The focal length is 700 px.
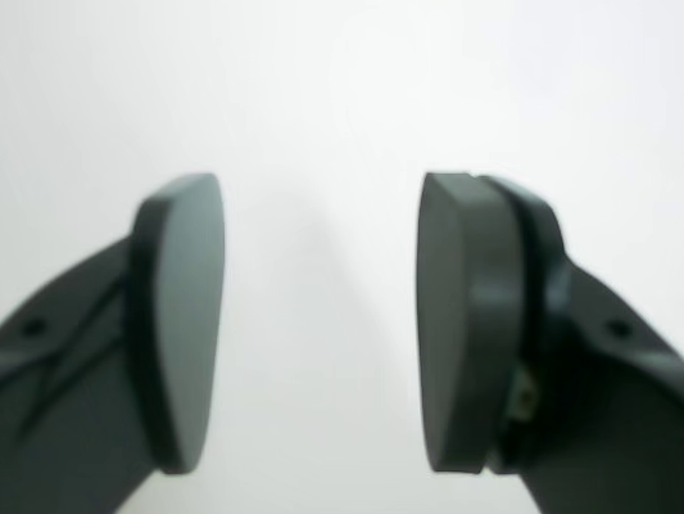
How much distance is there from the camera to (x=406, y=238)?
0.693ft

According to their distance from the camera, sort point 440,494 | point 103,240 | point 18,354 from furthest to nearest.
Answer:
point 103,240 > point 440,494 > point 18,354

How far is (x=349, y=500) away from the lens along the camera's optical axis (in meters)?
0.188

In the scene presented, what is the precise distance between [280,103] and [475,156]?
7.4 cm

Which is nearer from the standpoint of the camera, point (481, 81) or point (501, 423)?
point (501, 423)

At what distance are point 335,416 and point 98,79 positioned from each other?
175 millimetres

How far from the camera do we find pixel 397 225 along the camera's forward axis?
0.214 metres

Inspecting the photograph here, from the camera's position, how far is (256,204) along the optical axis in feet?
0.767

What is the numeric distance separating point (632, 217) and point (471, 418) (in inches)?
4.81

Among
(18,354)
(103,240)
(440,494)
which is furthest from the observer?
(103,240)

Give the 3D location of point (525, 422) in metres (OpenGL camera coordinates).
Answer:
(0.024, -0.022, -0.093)

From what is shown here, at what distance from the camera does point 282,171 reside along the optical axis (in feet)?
0.771

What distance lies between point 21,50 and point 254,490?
0.732ft

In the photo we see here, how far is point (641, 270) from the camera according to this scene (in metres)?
0.186

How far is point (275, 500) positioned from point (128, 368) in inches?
4.54

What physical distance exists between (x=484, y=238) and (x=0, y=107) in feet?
0.884

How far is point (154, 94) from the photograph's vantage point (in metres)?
0.269

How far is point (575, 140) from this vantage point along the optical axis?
0.205 meters

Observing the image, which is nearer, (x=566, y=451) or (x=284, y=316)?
(x=566, y=451)

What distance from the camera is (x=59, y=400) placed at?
0.079 m

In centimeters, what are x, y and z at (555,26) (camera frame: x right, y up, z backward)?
(6.7, 7.3, -22.1)

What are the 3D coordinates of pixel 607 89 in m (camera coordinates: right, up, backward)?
(0.079, 0.050, -0.208)

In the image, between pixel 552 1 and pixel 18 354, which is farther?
pixel 552 1
